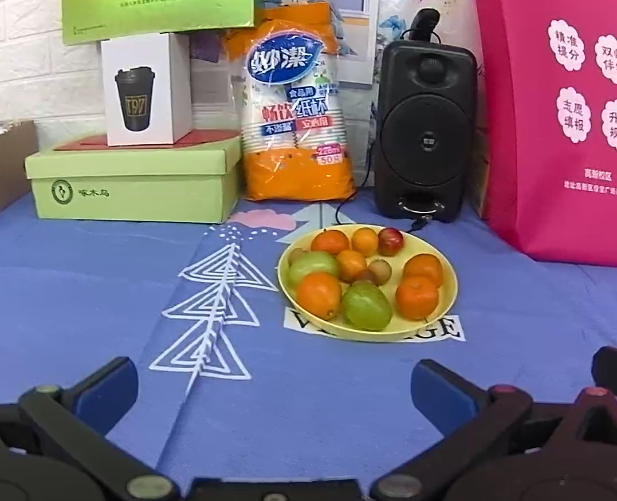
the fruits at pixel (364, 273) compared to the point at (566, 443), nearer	the point at (566, 443)
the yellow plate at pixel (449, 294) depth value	16.1 inches
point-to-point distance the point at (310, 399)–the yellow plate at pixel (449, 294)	7.3 inches
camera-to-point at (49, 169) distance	19.1 inches
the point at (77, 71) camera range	22.5 inches
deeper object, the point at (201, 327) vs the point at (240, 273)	the point at (240, 273)
